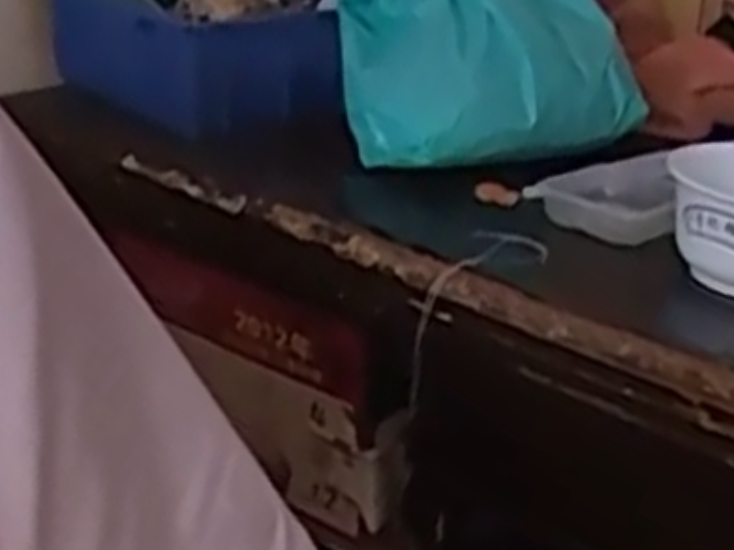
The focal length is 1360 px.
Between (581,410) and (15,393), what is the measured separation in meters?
0.520

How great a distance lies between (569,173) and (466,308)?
0.555 ft

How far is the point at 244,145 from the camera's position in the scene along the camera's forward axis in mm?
897

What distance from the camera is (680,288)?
766mm

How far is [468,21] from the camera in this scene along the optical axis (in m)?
0.863

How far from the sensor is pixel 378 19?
0.912m

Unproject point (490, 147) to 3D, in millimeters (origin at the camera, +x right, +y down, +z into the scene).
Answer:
(79, -82, 868)

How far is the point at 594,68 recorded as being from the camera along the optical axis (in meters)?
0.895

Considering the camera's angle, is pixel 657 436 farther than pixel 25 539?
Yes

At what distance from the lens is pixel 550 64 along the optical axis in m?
0.882

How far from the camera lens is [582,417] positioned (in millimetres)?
707

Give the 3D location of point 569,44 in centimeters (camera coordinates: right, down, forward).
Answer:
(13.3, -15.1, 88.7)

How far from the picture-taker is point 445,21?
0.877 meters

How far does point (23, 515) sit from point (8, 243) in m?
0.042

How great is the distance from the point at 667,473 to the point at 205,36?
1.466 feet

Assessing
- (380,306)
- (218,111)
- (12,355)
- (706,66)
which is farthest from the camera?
(706,66)

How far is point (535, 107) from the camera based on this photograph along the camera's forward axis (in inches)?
34.31

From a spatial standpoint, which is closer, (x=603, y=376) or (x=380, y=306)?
(x=603, y=376)

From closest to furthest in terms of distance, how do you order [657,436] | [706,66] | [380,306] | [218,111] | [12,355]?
[12,355] → [657,436] → [380,306] → [218,111] → [706,66]

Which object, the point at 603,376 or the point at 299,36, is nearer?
the point at 603,376

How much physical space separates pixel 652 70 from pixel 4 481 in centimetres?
89.0

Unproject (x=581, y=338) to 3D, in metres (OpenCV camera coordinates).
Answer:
(0.110, 0.033, 0.696)

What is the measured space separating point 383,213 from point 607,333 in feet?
0.648
